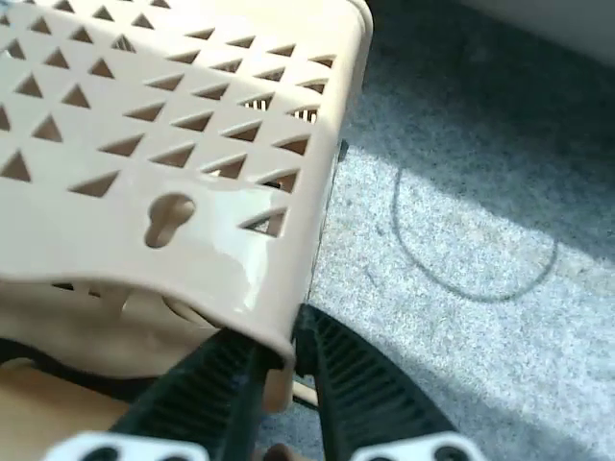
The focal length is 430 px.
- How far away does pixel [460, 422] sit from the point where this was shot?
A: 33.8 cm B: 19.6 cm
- B
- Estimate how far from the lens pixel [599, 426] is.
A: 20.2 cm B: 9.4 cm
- A
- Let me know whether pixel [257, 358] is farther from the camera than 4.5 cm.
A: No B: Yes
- B
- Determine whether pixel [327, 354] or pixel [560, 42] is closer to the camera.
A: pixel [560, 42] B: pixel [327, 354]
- B
